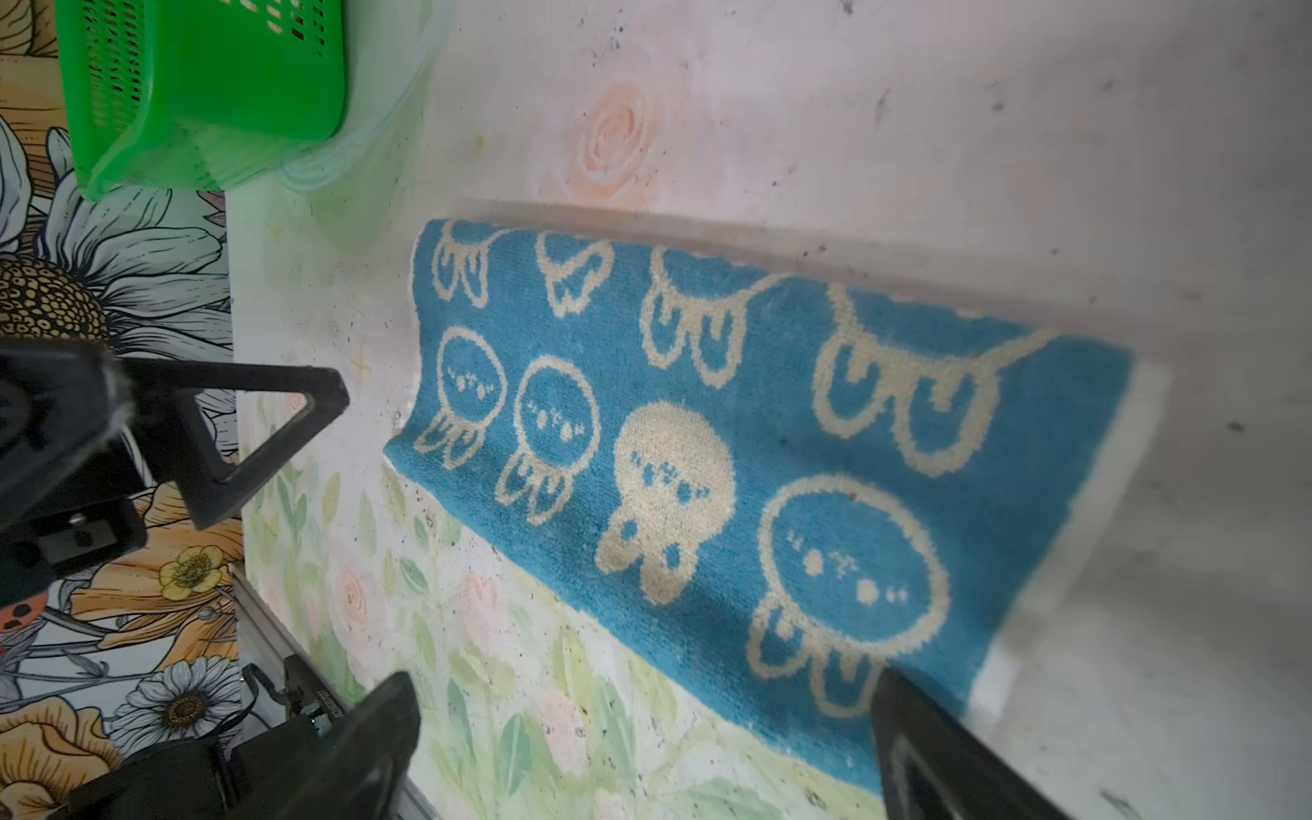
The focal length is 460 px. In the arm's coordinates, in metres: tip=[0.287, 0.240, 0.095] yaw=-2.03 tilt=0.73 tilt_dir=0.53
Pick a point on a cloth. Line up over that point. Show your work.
Cloth: at (808, 476)
Spot straight below the gripper: (755, 592)
Error right in the image: about 0.015 m
Error up in the image: about 0.037 m
Image right, in the arm's axes = (cos(yaw), sin(yaw)) = (cos(-2.03), sin(-2.03)) = (-0.443, -0.896)
Image up, in the arm's axes = (-sin(yaw), cos(yaw)) = (0.896, -0.443)
Move = error right * image right + error up * image up = 0.015 * (-0.443, -0.896) + 0.037 * (0.896, -0.443) = (0.027, -0.030) m
New position = tip + move = (0.287, 0.240) + (0.027, -0.030) = (0.314, 0.210) m
Length of the move = sqrt(0.027^2 + (-0.030)^2) = 0.040 m
Already lined up (within 0.02 m)? 0.040 >= 0.02, so no
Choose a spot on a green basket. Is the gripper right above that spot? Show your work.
Green basket: at (202, 87)
Spot straight below the gripper: (755, 592)
Error right in the image: about -0.283 m
Error up in the image: about 0.207 m
Image right, in the arm's axes = (cos(yaw), sin(yaw)) = (cos(-2.03), sin(-2.03)) = (-0.443, -0.896)
Image up, in the arm's axes = (-sin(yaw), cos(yaw)) = (0.896, -0.443)
Move = error right * image right + error up * image up = -0.283 * (-0.443, -0.896) + 0.207 * (0.896, -0.443) = (0.311, 0.162) m
New position = tip + move = (0.287, 0.240) + (0.311, 0.162) = (0.598, 0.402) m
Length of the move = sqrt(0.311^2 + 0.162^2) = 0.351 m
Lined up (within 0.02 m)? 0.351 >= 0.02, so no
